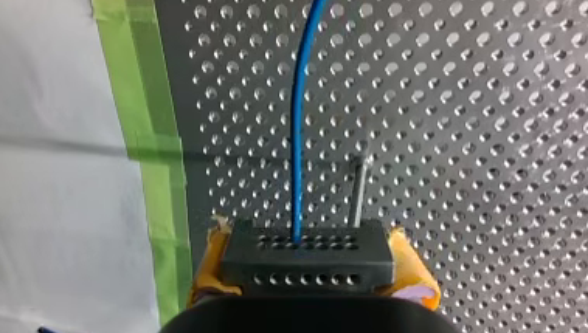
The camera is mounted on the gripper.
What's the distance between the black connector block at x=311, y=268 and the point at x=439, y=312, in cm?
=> 35.8 centimeters
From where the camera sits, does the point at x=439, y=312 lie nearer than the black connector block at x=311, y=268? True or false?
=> False
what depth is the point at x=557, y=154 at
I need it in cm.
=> 34.3 centimeters
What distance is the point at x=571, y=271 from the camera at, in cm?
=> 38.1 centimeters
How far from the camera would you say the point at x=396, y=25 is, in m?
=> 0.326 meters
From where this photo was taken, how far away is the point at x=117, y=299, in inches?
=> 19.6 inches
